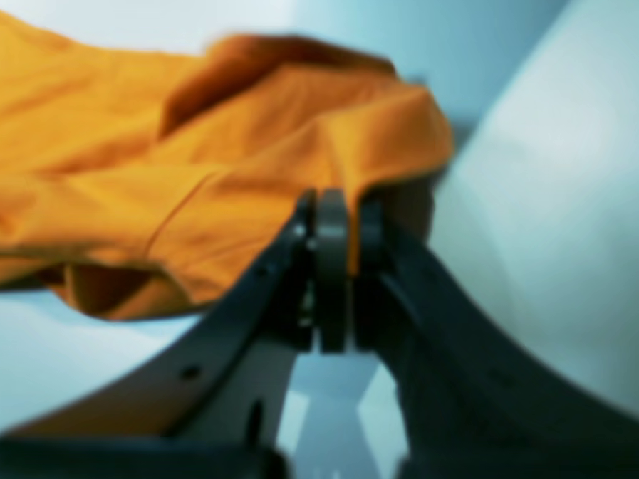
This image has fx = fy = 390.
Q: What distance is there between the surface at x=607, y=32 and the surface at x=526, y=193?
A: Roughly 10.4 centimeters in a straight line.
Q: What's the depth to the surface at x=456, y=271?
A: Depth: 19.1 centimeters.
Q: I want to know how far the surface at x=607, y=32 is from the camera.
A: Around 20.0 centimeters.
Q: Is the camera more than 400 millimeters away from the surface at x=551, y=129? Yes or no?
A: no
